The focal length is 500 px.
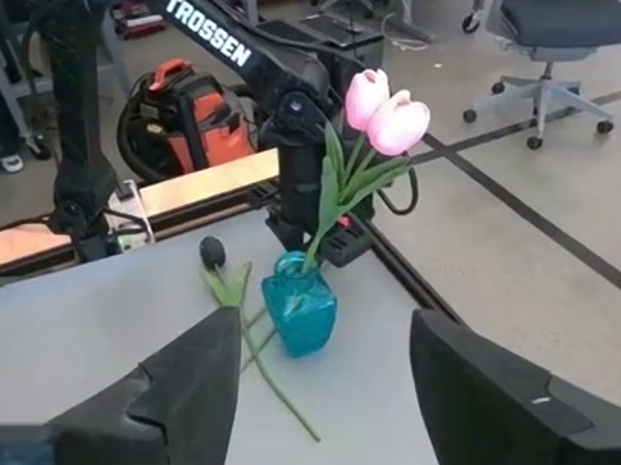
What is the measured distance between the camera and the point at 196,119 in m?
1.84

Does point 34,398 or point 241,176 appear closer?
point 34,398

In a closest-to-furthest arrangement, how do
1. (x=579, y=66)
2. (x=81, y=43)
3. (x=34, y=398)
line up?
(x=81, y=43)
(x=34, y=398)
(x=579, y=66)

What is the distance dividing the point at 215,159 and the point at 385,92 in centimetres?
166.0

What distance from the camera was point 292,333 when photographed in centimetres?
53.5

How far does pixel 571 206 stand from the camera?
208.6 centimetres

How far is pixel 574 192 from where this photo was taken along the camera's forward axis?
2156mm

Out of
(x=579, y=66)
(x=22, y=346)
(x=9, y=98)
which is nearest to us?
(x=22, y=346)

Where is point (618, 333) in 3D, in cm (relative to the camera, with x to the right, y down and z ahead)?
(96.9, 31.8, 160.0)

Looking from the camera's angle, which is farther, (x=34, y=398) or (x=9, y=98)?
(x=9, y=98)

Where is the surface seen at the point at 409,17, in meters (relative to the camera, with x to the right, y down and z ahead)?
(0.741, -1.624, 3.797)

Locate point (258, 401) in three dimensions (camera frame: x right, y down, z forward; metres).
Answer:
(-0.057, 0.185, 0.532)

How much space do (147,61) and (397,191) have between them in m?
2.15

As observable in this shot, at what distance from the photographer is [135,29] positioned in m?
3.69

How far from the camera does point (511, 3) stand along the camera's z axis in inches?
92.28

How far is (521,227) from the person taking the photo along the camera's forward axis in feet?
6.56

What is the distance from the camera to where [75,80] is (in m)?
0.51

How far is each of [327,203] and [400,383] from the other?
23.8 centimetres

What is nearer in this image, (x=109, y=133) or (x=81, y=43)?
(x=81, y=43)

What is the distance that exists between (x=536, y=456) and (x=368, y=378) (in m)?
0.51

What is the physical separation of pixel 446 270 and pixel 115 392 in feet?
6.09

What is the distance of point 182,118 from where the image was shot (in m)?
1.82

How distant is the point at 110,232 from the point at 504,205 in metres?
1.79
